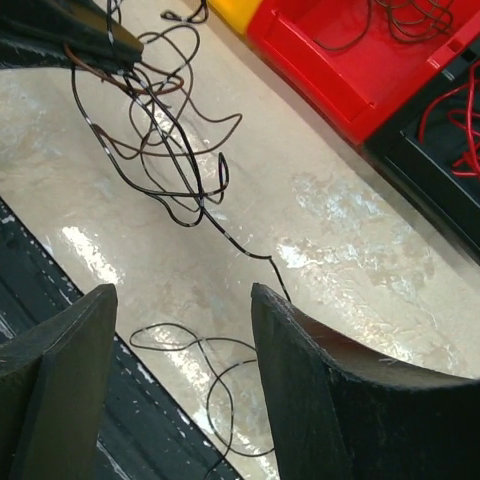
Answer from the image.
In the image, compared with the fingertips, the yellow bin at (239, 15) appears higher.
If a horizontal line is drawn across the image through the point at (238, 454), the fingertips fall above it.
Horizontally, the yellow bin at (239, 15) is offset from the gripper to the right.
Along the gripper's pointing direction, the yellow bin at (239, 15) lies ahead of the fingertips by 0.236 m.
